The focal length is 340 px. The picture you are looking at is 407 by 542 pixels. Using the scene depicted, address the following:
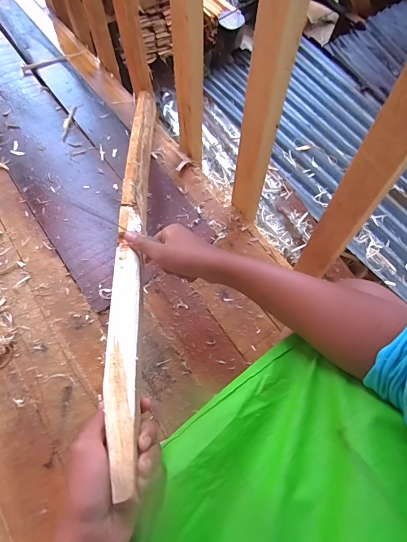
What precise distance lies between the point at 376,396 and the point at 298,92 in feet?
5.255

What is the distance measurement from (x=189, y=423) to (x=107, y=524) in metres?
0.116

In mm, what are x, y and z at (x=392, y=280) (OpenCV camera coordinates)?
(714, 36, 1267)

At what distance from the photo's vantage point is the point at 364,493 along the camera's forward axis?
0.308 m

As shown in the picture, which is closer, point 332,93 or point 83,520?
point 83,520

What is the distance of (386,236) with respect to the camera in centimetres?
134.3

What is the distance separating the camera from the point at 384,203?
1383mm

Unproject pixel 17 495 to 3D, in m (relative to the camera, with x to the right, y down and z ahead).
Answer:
(-0.270, 0.326, 0.488)

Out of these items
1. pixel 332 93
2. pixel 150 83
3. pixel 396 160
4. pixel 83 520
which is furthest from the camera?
pixel 332 93

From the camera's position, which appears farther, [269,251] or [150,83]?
[150,83]

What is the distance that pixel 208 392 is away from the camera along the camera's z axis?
55.9 cm

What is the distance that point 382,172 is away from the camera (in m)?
0.379

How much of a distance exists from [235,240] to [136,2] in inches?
19.72

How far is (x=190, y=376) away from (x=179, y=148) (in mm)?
510

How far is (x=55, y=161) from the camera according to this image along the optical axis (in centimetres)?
75.9

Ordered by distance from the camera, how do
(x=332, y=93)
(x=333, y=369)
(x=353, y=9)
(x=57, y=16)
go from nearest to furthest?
1. (x=333, y=369)
2. (x=57, y=16)
3. (x=332, y=93)
4. (x=353, y=9)

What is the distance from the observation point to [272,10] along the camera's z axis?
39.0 centimetres

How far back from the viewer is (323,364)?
40.4cm

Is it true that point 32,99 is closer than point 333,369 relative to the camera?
No

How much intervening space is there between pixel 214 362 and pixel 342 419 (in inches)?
10.12

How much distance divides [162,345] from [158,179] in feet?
1.207

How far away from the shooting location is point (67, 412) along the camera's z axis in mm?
537

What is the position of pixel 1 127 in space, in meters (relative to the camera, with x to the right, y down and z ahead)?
(-0.491, -0.349, 0.816)
